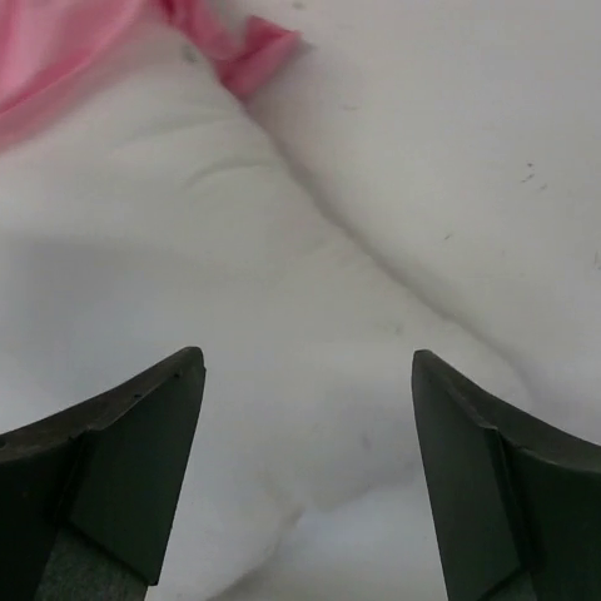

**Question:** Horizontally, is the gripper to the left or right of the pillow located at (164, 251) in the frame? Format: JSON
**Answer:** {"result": "right"}

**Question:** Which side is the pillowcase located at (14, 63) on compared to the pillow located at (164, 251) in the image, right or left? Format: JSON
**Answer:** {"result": "left"}

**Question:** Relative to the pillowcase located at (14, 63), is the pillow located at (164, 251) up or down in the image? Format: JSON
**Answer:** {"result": "down"}

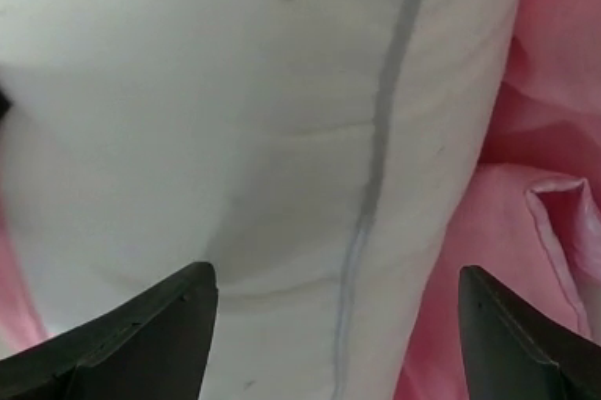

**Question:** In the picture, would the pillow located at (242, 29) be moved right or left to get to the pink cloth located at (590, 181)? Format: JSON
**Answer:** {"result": "right"}

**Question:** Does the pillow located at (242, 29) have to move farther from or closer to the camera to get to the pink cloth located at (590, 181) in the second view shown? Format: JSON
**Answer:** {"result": "farther"}

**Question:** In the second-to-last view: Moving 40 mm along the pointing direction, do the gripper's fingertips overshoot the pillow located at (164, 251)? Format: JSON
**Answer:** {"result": false}

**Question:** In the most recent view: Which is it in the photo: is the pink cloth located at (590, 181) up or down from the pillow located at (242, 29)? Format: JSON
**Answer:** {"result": "down"}

